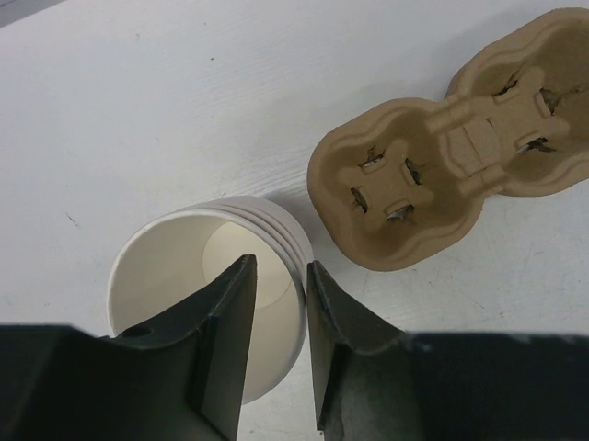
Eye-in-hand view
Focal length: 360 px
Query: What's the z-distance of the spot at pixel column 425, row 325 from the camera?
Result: 31.0 cm.
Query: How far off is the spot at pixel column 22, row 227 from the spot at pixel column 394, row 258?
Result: 34.5 cm.
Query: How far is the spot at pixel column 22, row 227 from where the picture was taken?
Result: 34.5 cm.
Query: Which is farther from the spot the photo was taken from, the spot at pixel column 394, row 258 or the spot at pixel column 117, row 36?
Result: The spot at pixel column 117, row 36.
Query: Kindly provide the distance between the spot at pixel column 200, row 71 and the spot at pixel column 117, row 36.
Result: 8.4 cm.
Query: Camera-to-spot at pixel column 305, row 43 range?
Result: 30.4 cm.
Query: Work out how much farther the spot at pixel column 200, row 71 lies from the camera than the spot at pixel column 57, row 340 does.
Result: 28.3 cm.
